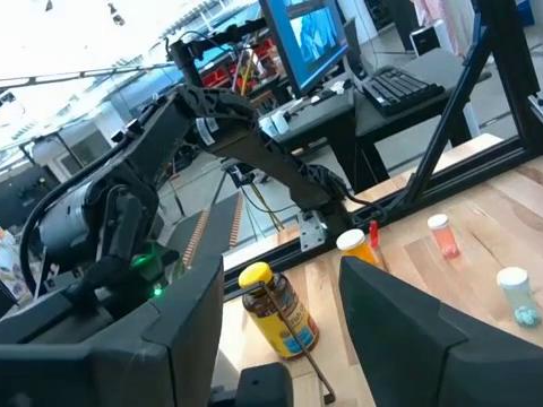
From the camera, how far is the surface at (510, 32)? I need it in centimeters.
I'd say 56.7 centimeters.

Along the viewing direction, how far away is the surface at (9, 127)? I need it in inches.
Maybe 162.1 inches.

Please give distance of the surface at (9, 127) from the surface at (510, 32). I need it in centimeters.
Best guess: 499.0 centimeters.

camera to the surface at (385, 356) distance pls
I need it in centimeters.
It's 8.0 centimeters away.

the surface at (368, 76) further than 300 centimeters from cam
No.

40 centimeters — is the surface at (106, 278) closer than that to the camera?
Yes.

